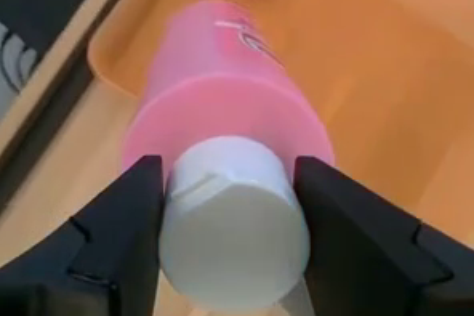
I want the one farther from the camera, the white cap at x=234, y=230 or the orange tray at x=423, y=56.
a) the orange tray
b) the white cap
a)
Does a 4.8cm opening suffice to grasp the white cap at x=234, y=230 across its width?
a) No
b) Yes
b)
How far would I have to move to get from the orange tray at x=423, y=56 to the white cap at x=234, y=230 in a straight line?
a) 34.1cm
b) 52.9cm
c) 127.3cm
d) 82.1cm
a)
